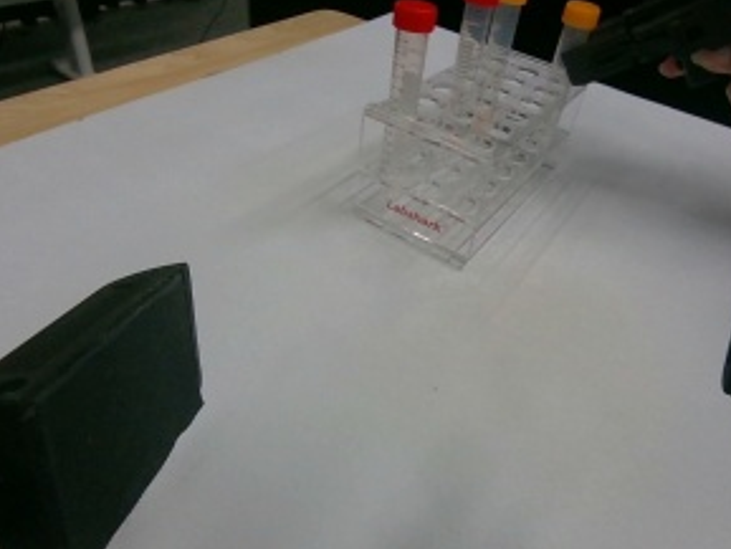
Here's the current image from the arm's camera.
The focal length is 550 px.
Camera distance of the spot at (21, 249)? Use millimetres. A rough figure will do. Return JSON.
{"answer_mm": 299}
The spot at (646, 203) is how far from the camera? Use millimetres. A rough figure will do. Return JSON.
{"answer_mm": 387}
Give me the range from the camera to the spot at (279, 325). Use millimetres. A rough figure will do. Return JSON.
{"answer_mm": 274}
